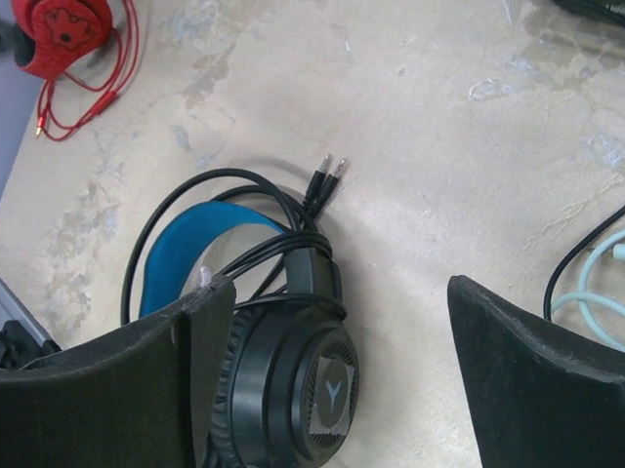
Range to the spot at (33,269)?
Answer:
I'd say 518 mm.
Based on this photo, what's the distance between the spot at (495,313) and the spot at (614,228)?
Answer:
The distance is about 163 mm.
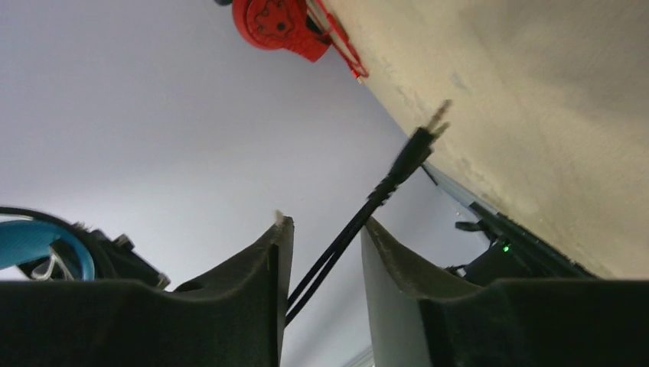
Range to the spot at (604,219)?
Answer:
I'd say 165 mm.
Based on this photo, what's the distance between the spot at (604,219) and the spot at (212,26)?
Answer:
The distance is about 551 mm.
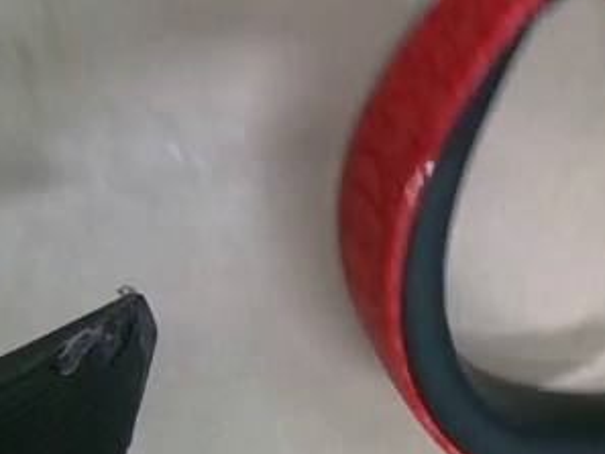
Range to the spot at (308,163)?
Answer:
I'd say 209 mm.
Based on this photo, what's the distance between the spot at (141,66) and the spot at (198,265)?
Answer:
The distance is about 49 mm.
